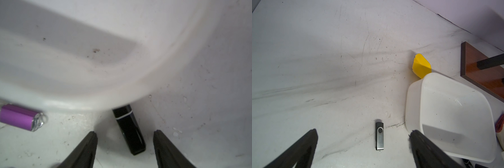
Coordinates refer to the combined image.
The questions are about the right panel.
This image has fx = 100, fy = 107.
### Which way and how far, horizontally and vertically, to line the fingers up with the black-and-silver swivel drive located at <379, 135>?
Translate 33 millimeters to the right and 120 millimeters down.

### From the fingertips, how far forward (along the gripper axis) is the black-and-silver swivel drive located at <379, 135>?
Around 84 millimeters to go.

